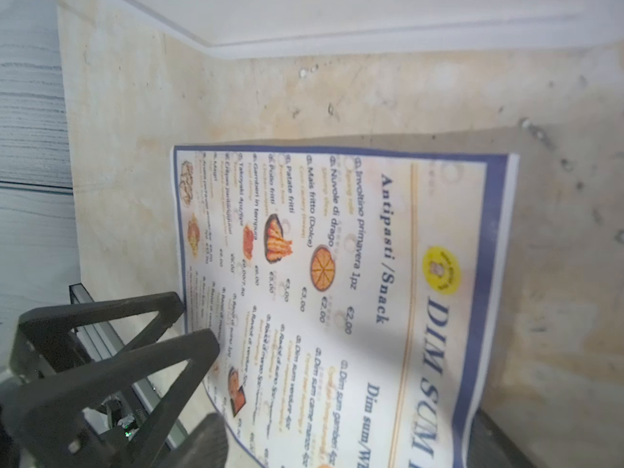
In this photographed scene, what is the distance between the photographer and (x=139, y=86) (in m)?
0.242

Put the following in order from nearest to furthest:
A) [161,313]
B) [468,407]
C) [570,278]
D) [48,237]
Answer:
[570,278], [468,407], [161,313], [48,237]

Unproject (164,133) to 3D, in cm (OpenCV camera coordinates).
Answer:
(-9.4, -6.0, 22.2)

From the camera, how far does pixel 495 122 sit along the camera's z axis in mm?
75

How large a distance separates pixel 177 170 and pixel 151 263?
0.092m

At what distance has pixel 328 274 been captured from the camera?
4.92 inches

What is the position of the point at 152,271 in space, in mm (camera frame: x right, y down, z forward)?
(-124, 28, 271)

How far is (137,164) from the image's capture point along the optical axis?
0.266 meters

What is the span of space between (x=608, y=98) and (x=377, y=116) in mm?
57

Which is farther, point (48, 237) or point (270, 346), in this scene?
point (48, 237)

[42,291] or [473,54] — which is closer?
[473,54]

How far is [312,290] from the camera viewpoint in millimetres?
133

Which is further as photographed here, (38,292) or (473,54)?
(38,292)

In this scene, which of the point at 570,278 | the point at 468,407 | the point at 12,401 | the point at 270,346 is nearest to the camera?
the point at 570,278

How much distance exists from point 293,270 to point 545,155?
0.099m

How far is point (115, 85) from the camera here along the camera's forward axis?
278 mm

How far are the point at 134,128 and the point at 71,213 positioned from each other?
1.013ft

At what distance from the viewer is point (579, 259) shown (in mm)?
66

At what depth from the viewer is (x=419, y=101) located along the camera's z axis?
8.9cm

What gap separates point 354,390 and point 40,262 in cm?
52.2

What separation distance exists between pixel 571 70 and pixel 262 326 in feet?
0.483

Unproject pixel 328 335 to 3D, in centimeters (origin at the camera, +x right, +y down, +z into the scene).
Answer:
(0.7, 3.8, 12.9)

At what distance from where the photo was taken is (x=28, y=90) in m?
0.427
